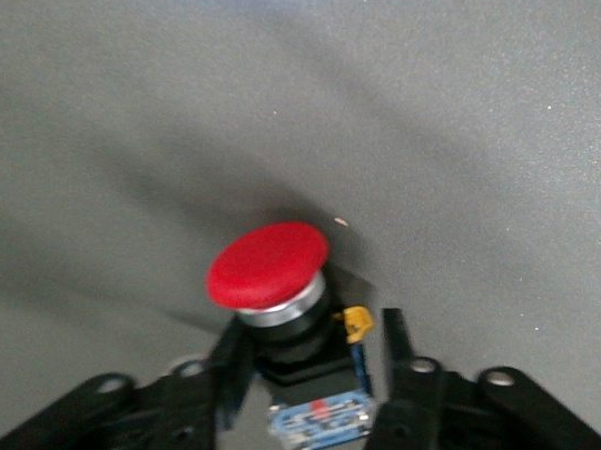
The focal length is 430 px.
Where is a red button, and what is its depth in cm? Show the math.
Pixel: (273, 261)
Opposite edges: (211, 295), (325, 238)
Span in pixels = √((325 - 211)² + (295 - 238)²) = 127 px
True span ≈ 3.9 cm
Distance from the camera = focal length · true span / span in pixels = 430 · 3.9 / 127 = 13.2 cm
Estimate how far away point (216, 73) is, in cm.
13.3
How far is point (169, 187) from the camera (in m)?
0.14
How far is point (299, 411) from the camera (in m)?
0.14
